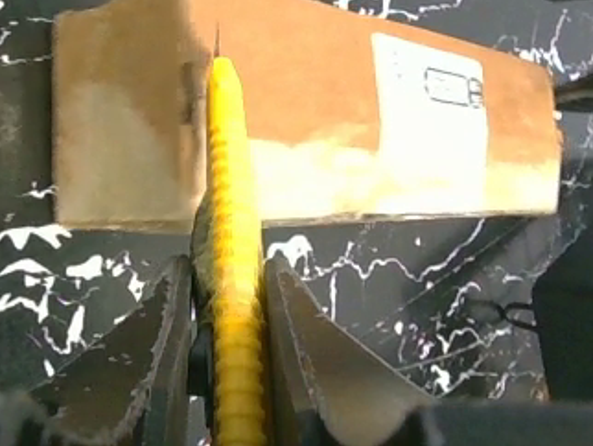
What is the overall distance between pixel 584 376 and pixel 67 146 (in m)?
0.356

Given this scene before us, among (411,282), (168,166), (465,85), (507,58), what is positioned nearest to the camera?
(168,166)

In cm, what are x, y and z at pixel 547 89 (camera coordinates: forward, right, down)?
(34.8, 11.8, -6.4)

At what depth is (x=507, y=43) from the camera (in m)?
0.490

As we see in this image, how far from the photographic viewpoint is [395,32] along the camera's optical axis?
0.259 m

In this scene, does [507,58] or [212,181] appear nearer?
[212,181]

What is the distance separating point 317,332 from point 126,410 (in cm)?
3.6

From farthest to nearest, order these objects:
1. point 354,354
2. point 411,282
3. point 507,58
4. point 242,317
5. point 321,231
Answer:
point 411,282 → point 321,231 → point 507,58 → point 242,317 → point 354,354

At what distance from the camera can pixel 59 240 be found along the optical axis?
242mm

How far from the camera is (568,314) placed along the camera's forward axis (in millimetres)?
448

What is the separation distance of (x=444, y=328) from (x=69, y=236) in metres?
0.252

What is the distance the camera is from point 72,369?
88 mm

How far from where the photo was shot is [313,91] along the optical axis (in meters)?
0.219

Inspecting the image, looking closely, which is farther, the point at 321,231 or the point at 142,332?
the point at 321,231

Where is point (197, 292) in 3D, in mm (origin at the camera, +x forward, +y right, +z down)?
(129, -18, 12)

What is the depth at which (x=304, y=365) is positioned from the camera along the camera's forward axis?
89mm

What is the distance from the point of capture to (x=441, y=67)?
0.917ft

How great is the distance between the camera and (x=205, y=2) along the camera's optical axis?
19.2 cm

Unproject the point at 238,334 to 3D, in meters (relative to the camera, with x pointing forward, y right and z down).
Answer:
(0.112, -0.009, 0.017)

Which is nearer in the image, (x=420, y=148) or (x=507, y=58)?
(x=420, y=148)

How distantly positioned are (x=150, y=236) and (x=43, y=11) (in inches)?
3.53

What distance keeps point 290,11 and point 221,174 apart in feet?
0.305

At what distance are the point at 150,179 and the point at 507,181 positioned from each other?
17.5 centimetres
